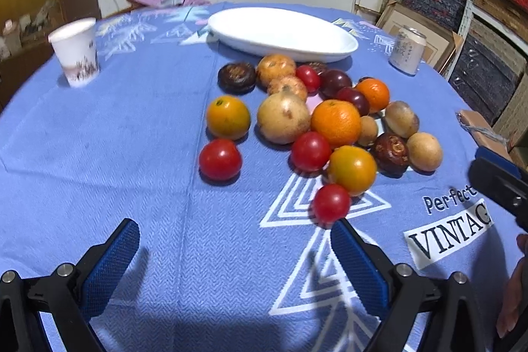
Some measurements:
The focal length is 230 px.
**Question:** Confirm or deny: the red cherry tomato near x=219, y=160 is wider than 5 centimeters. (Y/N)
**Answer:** N

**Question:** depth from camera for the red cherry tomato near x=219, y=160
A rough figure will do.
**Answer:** 16 centimeters

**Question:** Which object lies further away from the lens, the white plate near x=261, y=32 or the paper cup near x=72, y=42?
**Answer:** the white plate

